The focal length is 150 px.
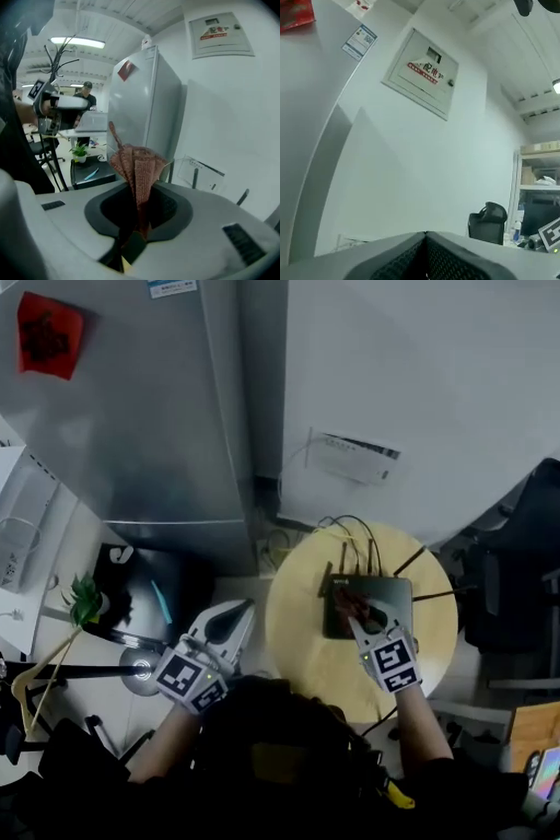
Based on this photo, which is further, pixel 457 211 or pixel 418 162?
pixel 457 211

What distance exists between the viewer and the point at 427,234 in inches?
3.66

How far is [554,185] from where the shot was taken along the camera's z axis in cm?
135.1

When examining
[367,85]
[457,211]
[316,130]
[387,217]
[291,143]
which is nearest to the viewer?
[291,143]

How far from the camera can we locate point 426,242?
0.297ft

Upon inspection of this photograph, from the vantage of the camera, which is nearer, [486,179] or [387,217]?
[387,217]

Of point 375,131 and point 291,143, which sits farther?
point 375,131

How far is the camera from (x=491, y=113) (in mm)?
1723

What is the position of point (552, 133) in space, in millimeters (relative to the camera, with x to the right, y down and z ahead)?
(2288, -167, 2082)

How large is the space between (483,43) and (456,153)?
4.860ft

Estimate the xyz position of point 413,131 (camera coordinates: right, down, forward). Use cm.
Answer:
(-3.6, -4.8, 84.3)

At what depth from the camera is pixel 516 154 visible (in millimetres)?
1918

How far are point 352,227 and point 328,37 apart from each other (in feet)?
2.36

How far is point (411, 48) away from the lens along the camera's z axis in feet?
3.09

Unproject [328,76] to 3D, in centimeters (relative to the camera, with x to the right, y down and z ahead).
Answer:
(-23.6, -16.9, 34.8)

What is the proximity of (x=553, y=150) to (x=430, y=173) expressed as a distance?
1680mm

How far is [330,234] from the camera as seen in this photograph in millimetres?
526

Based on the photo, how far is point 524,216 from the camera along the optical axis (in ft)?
4.16

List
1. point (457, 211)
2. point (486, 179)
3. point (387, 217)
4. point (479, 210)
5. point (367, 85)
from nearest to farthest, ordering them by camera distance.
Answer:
point (387, 217)
point (367, 85)
point (457, 211)
point (479, 210)
point (486, 179)

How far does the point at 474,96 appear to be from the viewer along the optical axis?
1.22 m

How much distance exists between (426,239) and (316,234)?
71.9cm

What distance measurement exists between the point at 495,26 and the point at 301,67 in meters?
1.91

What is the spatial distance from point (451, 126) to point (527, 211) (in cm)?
127.7
